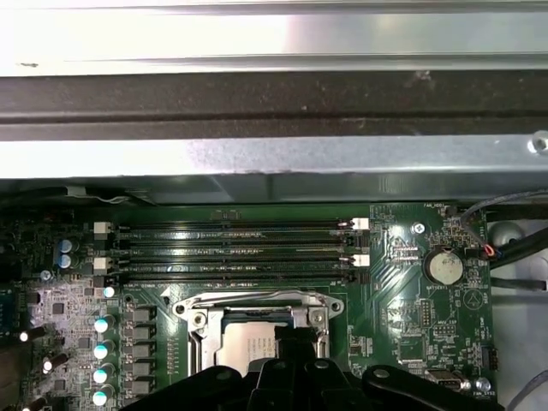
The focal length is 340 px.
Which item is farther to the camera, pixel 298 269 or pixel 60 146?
pixel 298 269

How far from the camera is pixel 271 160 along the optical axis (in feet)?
0.20

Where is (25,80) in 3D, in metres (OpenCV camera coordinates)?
(-0.045, -0.023, 0.060)

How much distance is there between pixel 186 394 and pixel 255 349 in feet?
0.34

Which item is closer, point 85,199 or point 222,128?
point 222,128

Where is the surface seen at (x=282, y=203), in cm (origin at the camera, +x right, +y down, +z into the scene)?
(0.5, -0.4, 20.7)

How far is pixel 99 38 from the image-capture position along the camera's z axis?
0.24 m

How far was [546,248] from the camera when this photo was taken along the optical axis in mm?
226

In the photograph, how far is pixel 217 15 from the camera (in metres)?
0.24

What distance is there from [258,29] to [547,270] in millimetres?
259

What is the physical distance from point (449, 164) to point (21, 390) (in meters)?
0.26

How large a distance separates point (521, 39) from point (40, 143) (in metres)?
0.30

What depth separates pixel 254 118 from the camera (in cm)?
6.1

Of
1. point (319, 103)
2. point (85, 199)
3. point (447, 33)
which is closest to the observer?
point (319, 103)

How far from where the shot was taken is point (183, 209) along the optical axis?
20.7 cm

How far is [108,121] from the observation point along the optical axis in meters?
0.06

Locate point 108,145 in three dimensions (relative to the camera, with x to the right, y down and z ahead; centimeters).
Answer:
(-3.0, -1.2, 6.1)

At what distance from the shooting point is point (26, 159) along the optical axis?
0.06m

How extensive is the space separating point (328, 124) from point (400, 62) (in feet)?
0.71

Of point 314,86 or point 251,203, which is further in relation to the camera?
point 251,203

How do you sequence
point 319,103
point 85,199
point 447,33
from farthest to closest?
point 447,33, point 85,199, point 319,103

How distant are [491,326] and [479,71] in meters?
0.20

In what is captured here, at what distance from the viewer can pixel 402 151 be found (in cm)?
6.1
